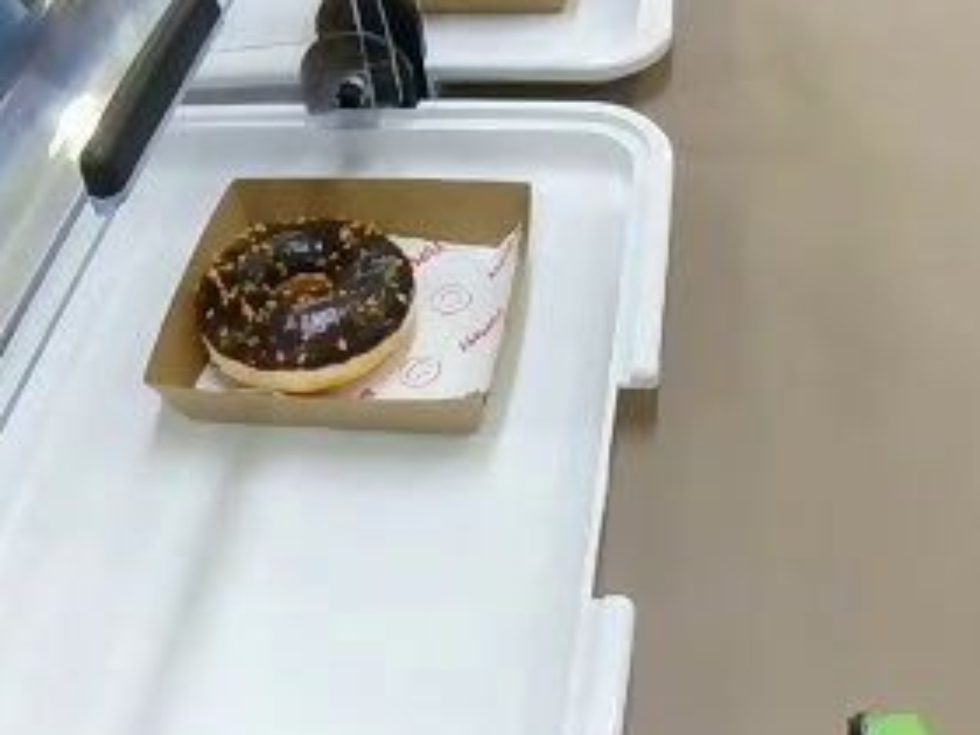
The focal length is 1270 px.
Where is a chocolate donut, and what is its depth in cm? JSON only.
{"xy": [309, 299], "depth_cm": 52.5}
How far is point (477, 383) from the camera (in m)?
0.508
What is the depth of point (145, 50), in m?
0.348
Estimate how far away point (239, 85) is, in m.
0.662
